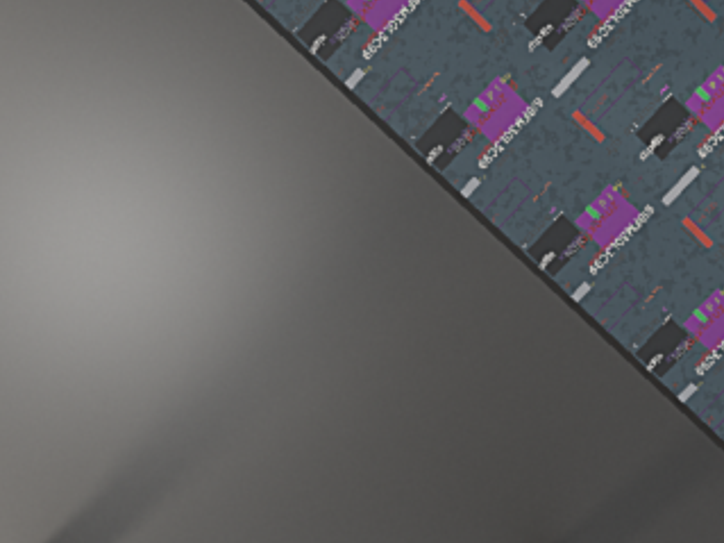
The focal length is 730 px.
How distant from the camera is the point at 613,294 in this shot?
0.917m

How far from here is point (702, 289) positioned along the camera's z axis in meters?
0.927

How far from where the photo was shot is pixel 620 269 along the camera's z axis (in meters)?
0.915

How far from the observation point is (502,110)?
88.9 cm

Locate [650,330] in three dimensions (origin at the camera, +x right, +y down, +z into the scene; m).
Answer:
(0.353, 0.074, 0.924)

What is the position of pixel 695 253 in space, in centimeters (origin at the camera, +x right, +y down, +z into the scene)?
(40.4, -2.1, 92.3)

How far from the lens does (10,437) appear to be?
0.444ft

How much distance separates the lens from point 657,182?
91.3 cm

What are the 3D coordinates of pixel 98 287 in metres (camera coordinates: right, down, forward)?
(-0.050, 0.003, 0.135)

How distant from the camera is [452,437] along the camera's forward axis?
144 mm

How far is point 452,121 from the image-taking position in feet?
2.901

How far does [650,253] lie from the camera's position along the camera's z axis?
91.8cm

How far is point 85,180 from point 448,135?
0.779 m

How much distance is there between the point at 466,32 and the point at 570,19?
123mm
